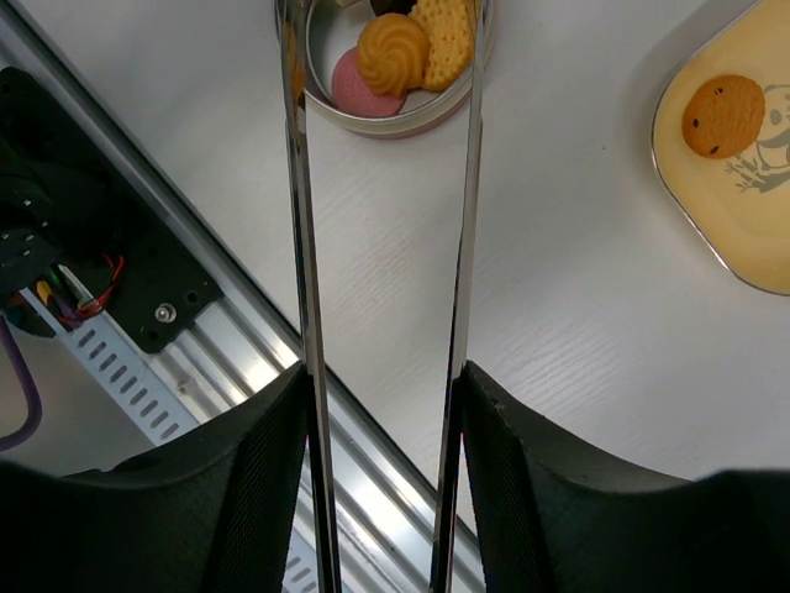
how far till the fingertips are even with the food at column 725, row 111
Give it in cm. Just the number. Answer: 16.3
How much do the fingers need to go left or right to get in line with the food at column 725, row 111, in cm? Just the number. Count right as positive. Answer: +18.2
